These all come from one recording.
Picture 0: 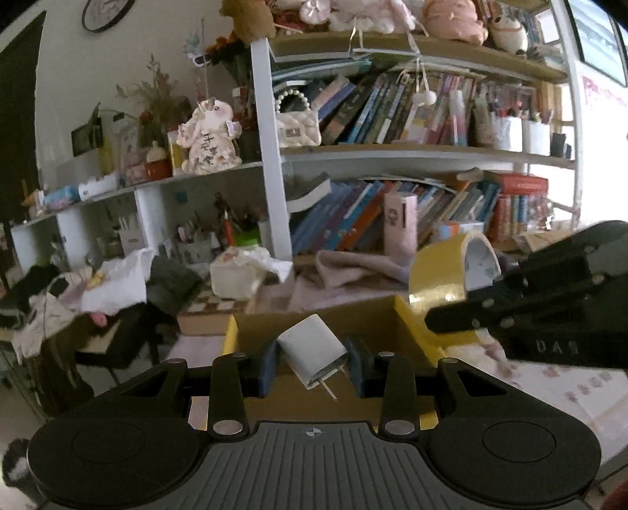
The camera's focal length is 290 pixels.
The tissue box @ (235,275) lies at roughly 55.6 centimeters from the camera.
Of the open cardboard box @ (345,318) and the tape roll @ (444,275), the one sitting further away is the open cardboard box.
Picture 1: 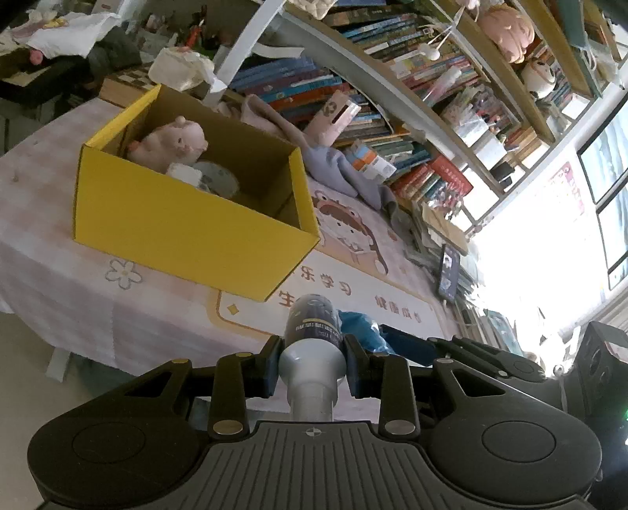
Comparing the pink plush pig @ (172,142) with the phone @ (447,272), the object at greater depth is the phone.
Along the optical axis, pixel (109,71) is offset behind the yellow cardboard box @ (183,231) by 17.9 centimeters.
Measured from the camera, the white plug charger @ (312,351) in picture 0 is 13.4 centimeters away.
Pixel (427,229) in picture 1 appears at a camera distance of 76.9 centimeters.
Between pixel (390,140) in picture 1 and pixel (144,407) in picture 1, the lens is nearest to pixel (144,407) in picture 1.
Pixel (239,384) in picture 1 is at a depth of 7.8 centimeters.
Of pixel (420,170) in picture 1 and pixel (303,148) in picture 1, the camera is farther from pixel (420,170) in picture 1.
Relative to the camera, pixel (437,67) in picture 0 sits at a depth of 58.6 centimeters.
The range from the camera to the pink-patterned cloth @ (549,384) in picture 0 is 31.9 centimeters.
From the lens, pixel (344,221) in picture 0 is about 77.4 centimeters away.
